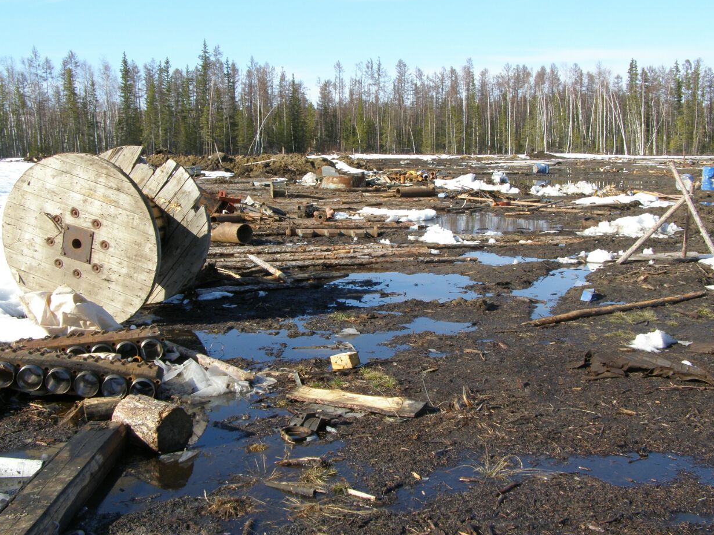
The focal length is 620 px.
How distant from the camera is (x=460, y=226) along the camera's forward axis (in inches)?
787

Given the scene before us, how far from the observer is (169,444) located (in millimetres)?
4798

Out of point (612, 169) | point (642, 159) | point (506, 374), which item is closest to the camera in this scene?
point (506, 374)

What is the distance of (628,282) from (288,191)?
22.0 meters

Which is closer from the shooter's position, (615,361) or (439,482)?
(439,482)

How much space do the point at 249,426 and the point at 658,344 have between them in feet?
16.2

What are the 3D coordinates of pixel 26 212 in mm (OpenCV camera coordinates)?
(-4308, -714, 8163)

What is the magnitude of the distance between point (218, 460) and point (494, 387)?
2812 mm

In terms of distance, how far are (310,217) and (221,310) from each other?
1165 cm

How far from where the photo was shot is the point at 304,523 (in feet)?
12.4

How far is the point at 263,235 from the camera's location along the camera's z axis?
16619 millimetres

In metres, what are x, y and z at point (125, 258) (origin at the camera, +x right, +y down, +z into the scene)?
(-2.93, -0.11, 7.91)

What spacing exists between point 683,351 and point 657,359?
95 cm

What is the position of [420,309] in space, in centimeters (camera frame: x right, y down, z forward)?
(97, 64, 947)

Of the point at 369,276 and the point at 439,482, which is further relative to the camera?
the point at 369,276

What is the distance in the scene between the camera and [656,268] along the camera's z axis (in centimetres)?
1169

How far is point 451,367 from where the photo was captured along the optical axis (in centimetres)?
674

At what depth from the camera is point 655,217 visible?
60.8 feet

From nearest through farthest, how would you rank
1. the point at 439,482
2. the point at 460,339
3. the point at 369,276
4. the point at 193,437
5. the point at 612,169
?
1. the point at 439,482
2. the point at 193,437
3. the point at 460,339
4. the point at 369,276
5. the point at 612,169

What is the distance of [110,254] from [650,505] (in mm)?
6625

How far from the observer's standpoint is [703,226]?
1169 cm

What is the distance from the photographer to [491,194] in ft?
92.5

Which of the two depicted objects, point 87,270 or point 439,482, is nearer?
point 439,482
